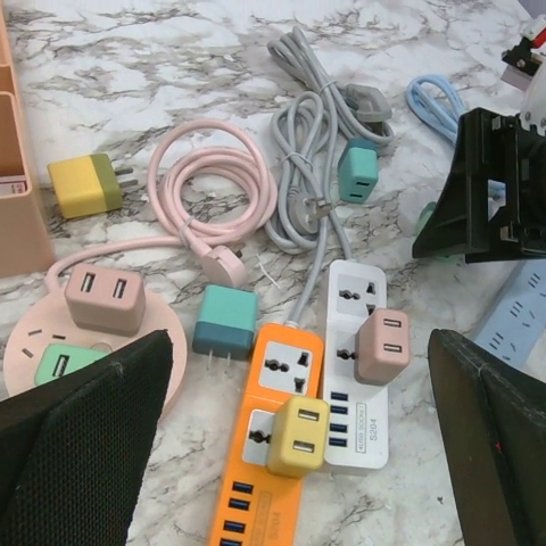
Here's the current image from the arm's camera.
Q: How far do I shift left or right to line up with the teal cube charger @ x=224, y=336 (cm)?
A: Left 6.1 centimeters.
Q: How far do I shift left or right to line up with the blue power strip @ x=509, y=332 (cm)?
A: Right 16.5 centimeters.
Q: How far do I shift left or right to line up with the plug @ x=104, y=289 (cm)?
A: Left 12.0 centimeters.
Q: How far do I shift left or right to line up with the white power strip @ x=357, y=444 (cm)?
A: Right 3.0 centimeters.
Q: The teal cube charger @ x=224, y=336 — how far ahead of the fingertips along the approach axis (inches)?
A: 4.3 inches.
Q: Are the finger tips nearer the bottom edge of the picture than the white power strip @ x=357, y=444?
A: No.
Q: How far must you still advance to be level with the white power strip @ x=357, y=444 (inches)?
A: 1.8 inches.
